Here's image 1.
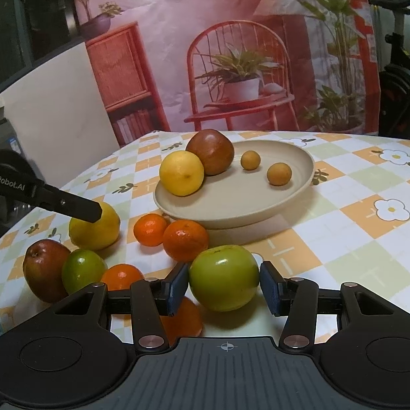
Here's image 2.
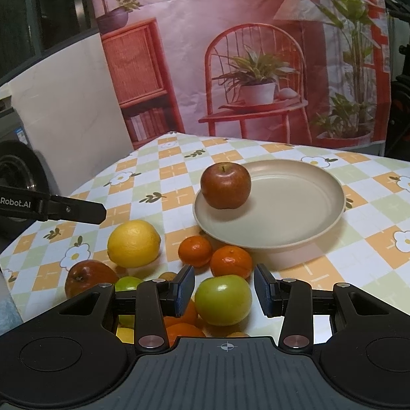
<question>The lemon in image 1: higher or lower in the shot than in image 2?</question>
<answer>Higher.</answer>
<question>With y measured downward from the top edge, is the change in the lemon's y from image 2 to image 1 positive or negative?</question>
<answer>Negative.</answer>
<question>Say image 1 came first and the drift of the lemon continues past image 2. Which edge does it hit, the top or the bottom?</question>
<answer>The bottom.</answer>
